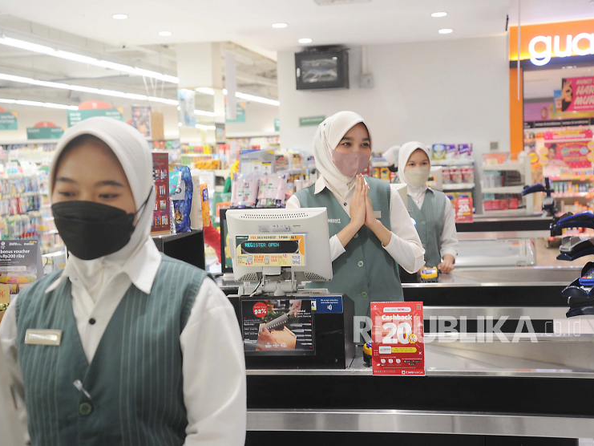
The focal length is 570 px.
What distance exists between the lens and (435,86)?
8965 millimetres

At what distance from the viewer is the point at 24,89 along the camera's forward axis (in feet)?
60.5

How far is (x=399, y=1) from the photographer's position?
644cm

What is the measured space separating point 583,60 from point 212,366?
8.86 metres

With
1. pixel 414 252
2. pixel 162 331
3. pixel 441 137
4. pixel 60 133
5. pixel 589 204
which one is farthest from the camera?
pixel 60 133

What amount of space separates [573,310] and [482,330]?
5.62 feet

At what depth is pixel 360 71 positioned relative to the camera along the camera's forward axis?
361 inches

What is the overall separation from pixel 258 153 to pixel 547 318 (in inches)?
99.9

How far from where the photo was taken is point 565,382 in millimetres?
1971

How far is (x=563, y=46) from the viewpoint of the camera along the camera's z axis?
841 cm

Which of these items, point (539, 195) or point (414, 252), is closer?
point (414, 252)

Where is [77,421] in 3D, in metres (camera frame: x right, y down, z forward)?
(-0.45, 0.40, 1.18)

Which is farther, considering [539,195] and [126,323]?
[539,195]

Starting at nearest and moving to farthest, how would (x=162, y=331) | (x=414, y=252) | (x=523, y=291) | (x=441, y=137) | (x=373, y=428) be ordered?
1. (x=162, y=331)
2. (x=373, y=428)
3. (x=414, y=252)
4. (x=523, y=291)
5. (x=441, y=137)

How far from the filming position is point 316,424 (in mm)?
2095

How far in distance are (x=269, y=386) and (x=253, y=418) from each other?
0.13 metres

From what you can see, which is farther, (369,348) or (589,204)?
(589,204)

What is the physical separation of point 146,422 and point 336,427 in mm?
1055

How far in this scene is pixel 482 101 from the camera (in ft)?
28.9

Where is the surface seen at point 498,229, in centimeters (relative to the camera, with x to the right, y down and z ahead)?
(226, 8, 641)

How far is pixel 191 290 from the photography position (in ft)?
4.00

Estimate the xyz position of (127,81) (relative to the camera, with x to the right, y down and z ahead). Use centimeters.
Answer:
(-522, -435, 1775)

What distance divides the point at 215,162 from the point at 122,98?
1419 centimetres
